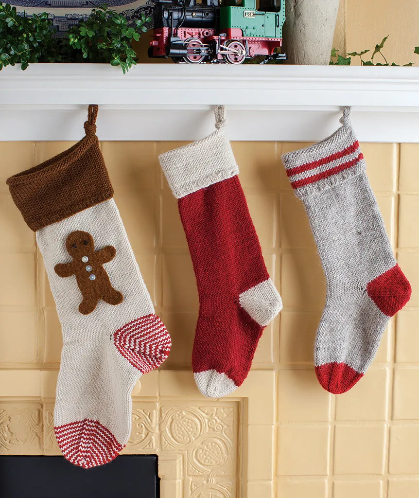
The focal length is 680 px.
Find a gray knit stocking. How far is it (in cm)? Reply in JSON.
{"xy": [348, 255], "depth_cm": 126.1}
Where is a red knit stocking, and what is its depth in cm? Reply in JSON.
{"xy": [221, 263], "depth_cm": 123.8}
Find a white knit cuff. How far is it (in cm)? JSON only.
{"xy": [198, 164], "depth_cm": 120.7}
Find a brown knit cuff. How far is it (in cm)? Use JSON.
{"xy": [62, 184], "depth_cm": 121.0}
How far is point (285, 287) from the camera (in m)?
1.331
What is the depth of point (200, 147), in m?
1.201
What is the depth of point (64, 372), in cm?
125.4
